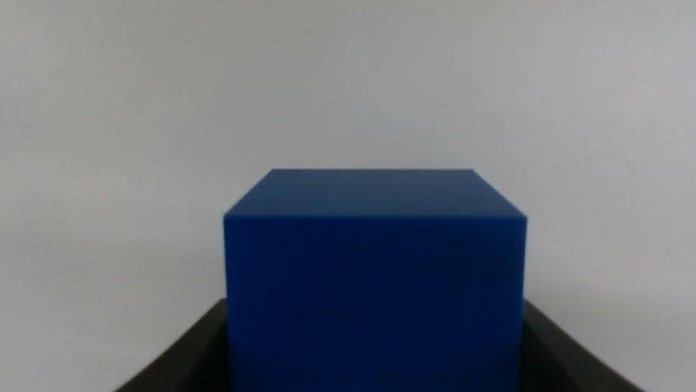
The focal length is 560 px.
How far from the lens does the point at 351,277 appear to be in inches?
4.06

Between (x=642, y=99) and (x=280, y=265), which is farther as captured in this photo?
(x=642, y=99)

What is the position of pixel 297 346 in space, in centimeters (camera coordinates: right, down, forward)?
(-0.9, 2.8, 10.4)

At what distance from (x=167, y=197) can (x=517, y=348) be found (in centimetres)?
24.4

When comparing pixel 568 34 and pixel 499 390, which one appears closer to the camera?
pixel 499 390

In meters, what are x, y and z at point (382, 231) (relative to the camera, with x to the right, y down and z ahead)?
(0.006, 0.006, 0.103)

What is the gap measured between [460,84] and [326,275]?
21.1 cm

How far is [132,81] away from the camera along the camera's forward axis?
1.014ft

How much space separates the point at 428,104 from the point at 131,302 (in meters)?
0.20

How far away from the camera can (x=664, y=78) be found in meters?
0.28

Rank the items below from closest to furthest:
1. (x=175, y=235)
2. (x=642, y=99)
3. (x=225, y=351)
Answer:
(x=225, y=351), (x=642, y=99), (x=175, y=235)

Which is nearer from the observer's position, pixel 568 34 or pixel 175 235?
pixel 568 34

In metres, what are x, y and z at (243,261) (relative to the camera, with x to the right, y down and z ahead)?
(-0.019, 0.012, 0.103)

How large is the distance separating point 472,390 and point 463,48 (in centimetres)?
21.9

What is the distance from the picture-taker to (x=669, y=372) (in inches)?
11.22

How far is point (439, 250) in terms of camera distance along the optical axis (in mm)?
104

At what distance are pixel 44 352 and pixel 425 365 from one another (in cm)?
29.0

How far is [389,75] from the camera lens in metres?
0.29

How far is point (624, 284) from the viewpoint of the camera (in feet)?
0.94

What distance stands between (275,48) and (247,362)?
226 mm

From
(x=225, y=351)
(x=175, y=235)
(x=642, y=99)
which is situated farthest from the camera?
(x=175, y=235)

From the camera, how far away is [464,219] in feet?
0.34

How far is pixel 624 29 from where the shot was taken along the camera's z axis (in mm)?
283
